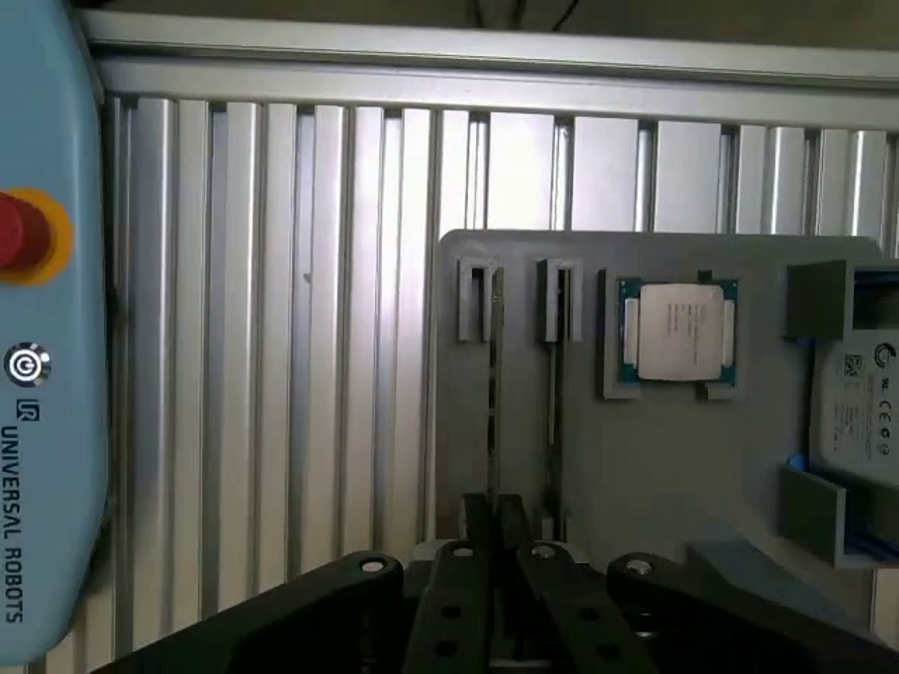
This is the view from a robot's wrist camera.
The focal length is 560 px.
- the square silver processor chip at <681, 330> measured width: 3.9 centimeters
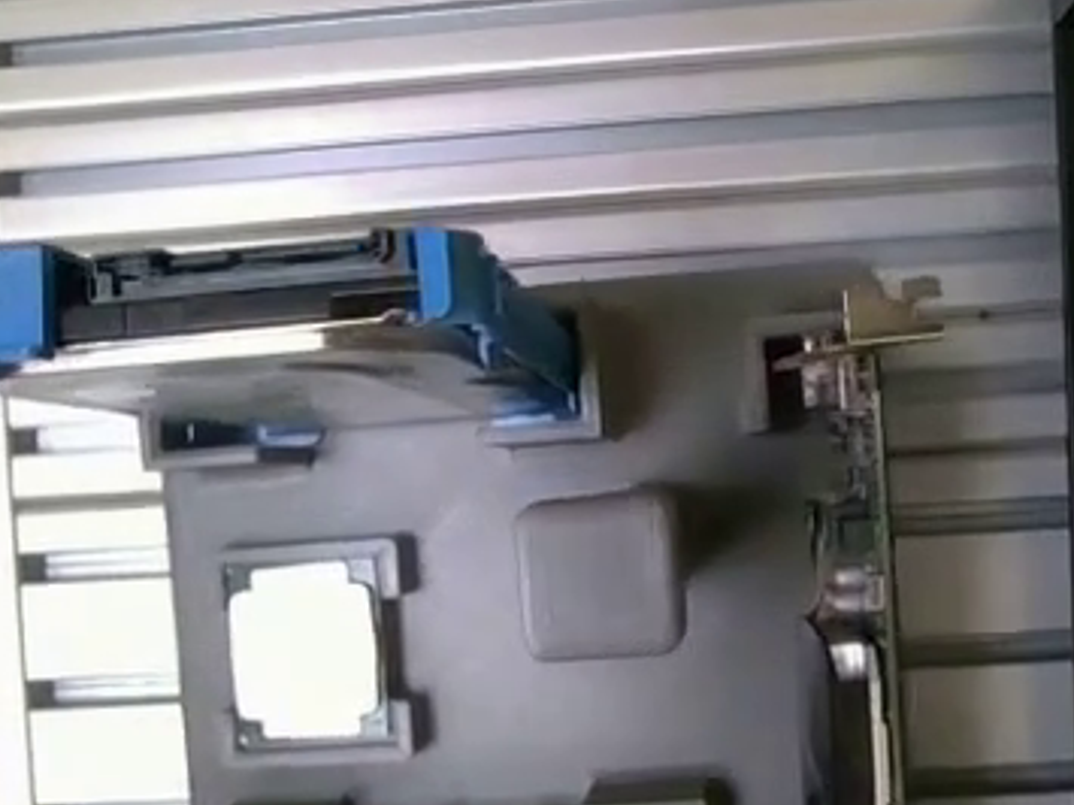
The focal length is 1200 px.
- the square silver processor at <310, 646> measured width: 4.7 centimeters
